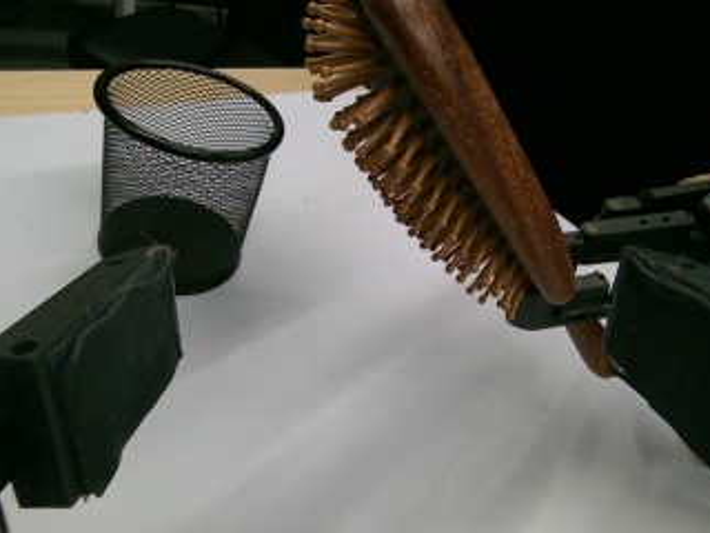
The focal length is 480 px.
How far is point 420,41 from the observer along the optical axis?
0.371 feet

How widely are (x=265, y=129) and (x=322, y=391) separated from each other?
147 mm

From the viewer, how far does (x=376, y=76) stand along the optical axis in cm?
13.0

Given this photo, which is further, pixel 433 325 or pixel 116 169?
pixel 433 325

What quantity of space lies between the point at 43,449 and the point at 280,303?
238 millimetres

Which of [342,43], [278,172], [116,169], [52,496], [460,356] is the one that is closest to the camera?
[52,496]

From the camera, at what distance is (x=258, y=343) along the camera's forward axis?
0.895 ft

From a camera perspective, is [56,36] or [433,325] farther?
[56,36]

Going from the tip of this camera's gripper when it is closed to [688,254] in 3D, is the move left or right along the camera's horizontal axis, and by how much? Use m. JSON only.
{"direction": "right", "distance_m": 0.143}

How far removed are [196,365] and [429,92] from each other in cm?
19.0

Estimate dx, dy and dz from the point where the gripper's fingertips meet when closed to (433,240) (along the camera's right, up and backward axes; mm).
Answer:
(13, 10, -40)

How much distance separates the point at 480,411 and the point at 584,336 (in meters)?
0.095

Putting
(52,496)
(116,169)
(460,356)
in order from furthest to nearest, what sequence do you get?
(460,356)
(116,169)
(52,496)

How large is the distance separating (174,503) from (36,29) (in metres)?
1.952

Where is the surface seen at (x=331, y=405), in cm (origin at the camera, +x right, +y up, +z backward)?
(-1.3, -7.5, -26.2)

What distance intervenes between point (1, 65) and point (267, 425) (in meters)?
1.682

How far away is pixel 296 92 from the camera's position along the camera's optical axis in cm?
57.0

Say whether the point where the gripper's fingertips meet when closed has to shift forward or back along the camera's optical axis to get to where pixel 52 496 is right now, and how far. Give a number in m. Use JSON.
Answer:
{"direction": "back", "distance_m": 0.045}

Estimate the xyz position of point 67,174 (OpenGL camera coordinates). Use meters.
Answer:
(-0.186, 0.060, -0.313)

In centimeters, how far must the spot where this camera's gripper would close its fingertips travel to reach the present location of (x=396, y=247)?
27.8

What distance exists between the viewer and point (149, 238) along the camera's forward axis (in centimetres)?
24.9

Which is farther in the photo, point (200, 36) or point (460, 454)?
point (200, 36)

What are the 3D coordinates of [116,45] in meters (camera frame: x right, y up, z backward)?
(-0.447, 0.414, -0.903)

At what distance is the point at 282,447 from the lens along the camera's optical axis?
235 millimetres

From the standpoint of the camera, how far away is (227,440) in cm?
22.7

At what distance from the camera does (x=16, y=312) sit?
9.22 inches

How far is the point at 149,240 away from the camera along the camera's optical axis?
25.0 cm
